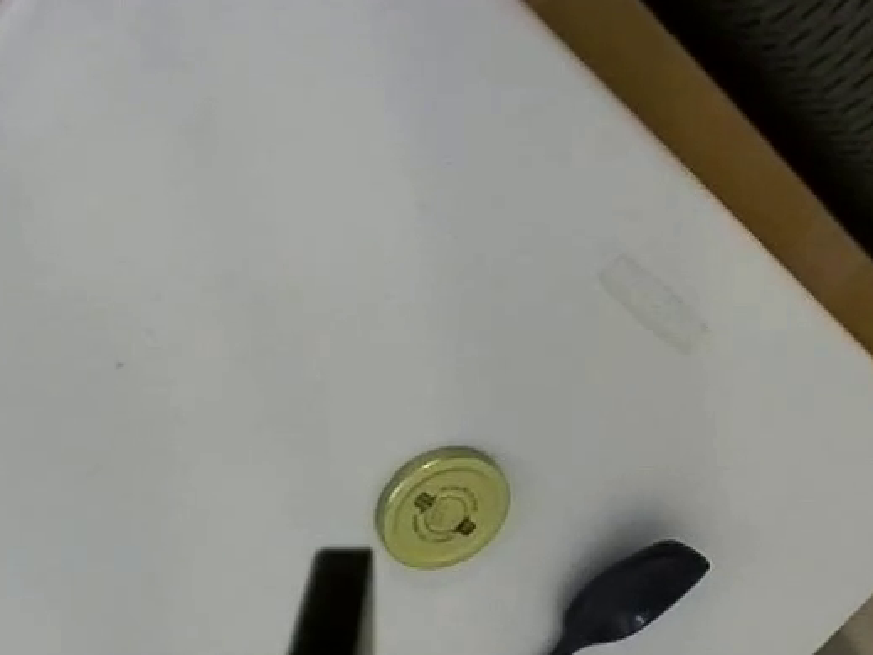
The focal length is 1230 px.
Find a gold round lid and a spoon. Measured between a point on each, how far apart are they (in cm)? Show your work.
Gold round lid: pixel (443, 499), depth ≈ 59.5 cm
Spoon: pixel (651, 575), depth ≈ 68.0 cm
Difference across the image ≈ 12.0 cm
Depth difference = 68.0 − 59.5 = 8.5 cm
Distance = √(difference across the image² + depth difference²) = √(12.0² + 8.5²) = 14.7 cm
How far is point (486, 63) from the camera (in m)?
0.491
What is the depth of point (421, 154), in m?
0.501
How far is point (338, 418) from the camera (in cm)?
55.4
